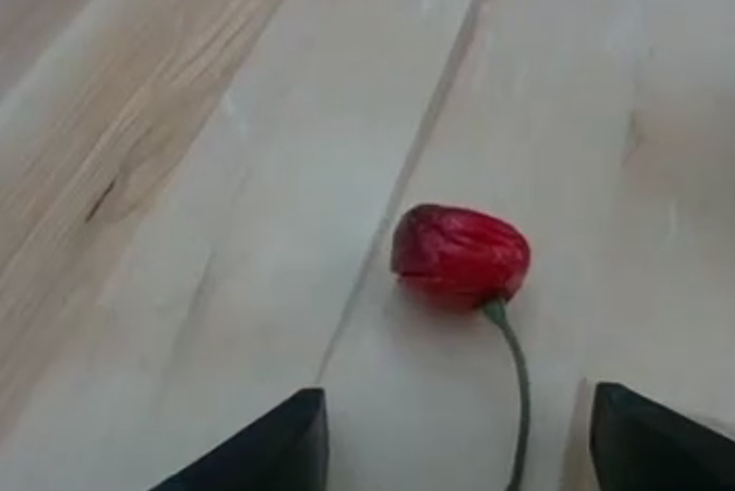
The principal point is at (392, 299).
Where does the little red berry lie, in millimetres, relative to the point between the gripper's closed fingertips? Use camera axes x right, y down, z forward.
[1, -27, 2]

